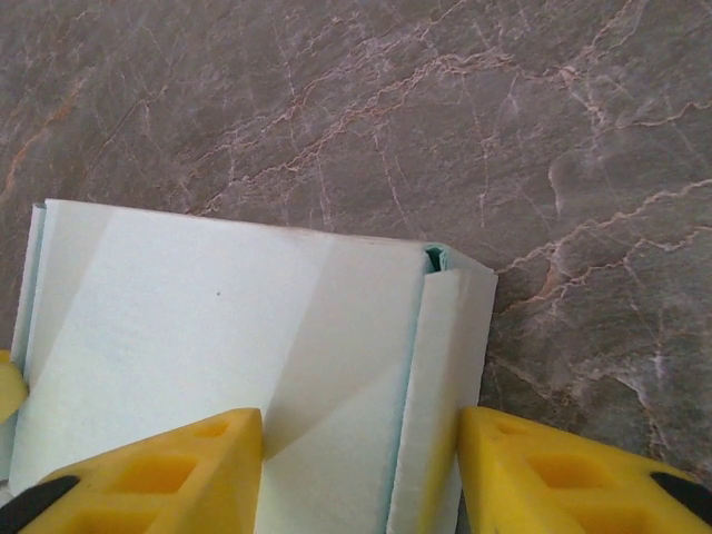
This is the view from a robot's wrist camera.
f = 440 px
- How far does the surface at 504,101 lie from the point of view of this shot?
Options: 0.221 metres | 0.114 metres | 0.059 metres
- 0.114 metres
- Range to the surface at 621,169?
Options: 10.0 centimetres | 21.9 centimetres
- 10.0 centimetres
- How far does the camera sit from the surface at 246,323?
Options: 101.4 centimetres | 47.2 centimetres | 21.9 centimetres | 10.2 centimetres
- 10.2 centimetres
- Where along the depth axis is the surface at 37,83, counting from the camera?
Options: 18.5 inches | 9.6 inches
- 9.6 inches
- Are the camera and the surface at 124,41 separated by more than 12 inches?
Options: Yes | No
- No
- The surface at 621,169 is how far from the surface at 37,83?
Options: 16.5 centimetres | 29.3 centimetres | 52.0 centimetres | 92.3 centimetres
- 29.3 centimetres
